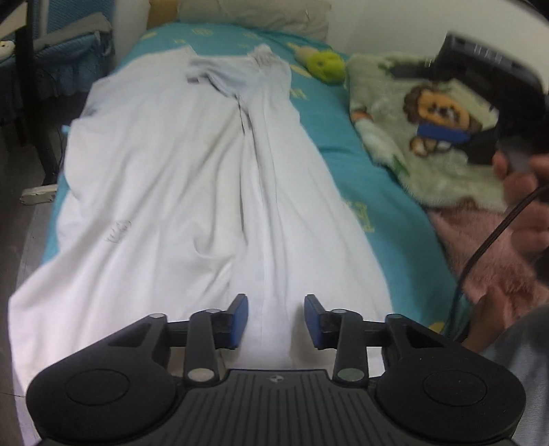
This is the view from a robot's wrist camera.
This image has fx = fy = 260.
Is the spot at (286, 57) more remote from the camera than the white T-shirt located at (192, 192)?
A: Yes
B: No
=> A: Yes
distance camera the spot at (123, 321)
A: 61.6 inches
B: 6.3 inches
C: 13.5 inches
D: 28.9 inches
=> B: 6.3 inches
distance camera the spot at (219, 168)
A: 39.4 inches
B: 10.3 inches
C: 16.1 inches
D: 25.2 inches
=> B: 10.3 inches
